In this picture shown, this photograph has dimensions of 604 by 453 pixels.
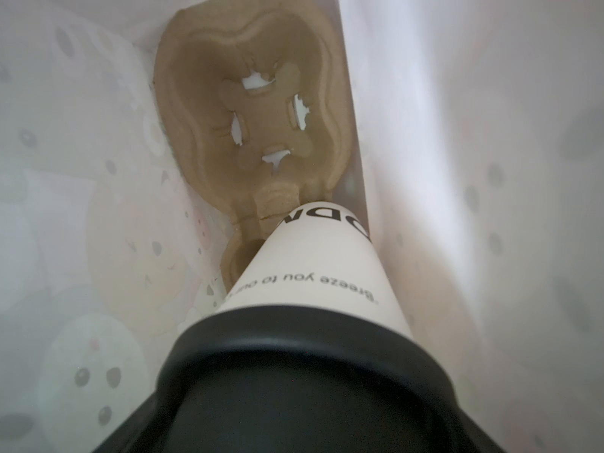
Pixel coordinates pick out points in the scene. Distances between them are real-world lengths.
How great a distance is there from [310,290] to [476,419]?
0.185m

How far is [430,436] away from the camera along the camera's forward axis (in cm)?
6.2

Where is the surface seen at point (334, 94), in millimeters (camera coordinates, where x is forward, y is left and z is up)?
(139, -17, 65)

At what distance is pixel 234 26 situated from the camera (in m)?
0.137

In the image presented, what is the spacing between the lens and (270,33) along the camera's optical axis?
0.448 ft

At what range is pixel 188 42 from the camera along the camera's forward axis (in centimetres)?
14.2

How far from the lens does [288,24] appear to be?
13.3 cm

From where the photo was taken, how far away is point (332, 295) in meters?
0.067

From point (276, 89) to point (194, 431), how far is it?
0.165 meters

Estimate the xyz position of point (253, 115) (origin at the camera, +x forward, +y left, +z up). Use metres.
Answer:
(0.176, 0.033, 0.070)

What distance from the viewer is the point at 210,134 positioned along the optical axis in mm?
169

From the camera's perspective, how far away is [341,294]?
6.8 centimetres

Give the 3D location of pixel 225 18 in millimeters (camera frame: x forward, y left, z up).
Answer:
(138, 41, 102)

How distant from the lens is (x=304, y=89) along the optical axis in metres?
0.154
